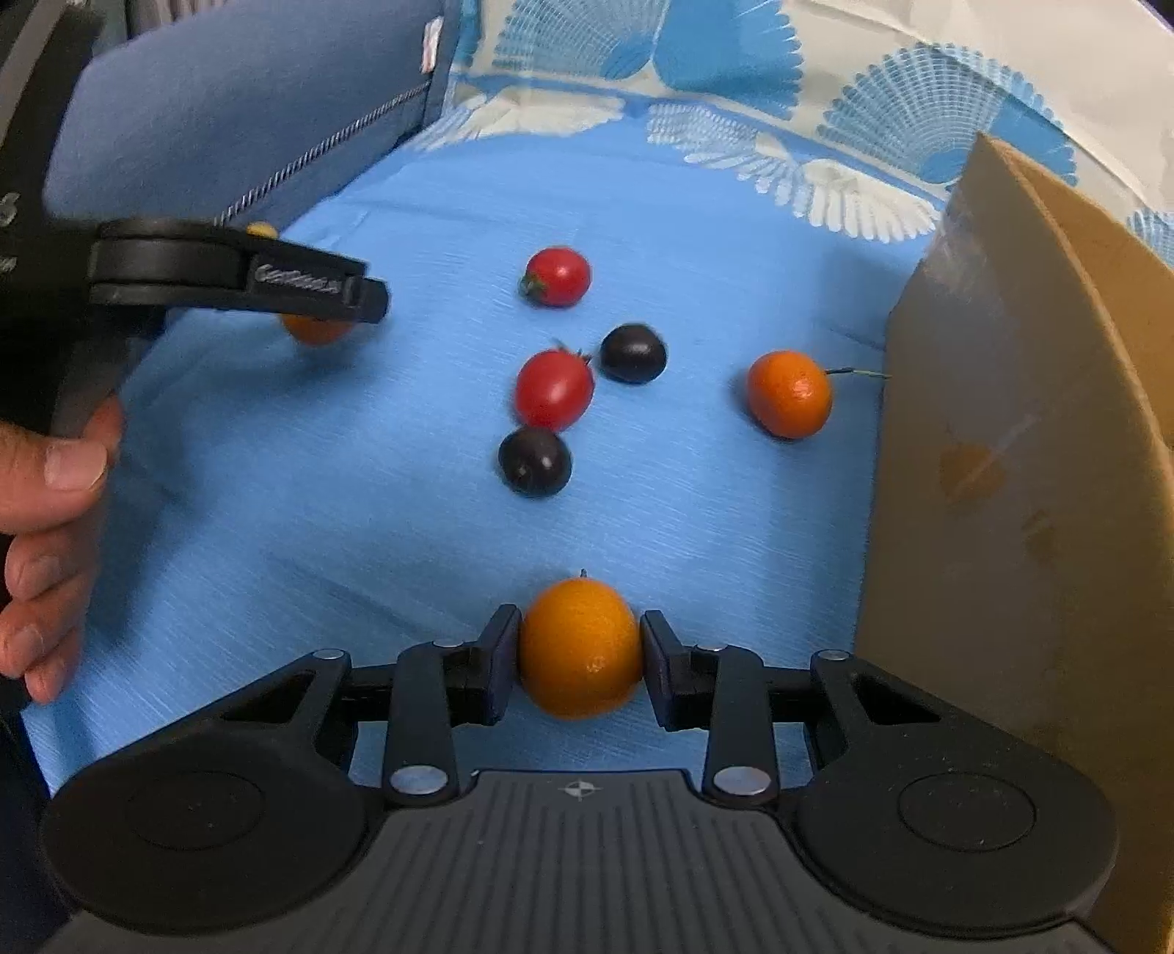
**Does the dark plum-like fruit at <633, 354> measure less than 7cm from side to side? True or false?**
true

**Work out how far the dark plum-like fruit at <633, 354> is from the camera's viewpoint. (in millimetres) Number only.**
229

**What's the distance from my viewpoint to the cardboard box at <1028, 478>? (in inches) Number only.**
4.3

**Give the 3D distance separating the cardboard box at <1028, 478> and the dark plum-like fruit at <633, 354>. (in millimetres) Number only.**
163

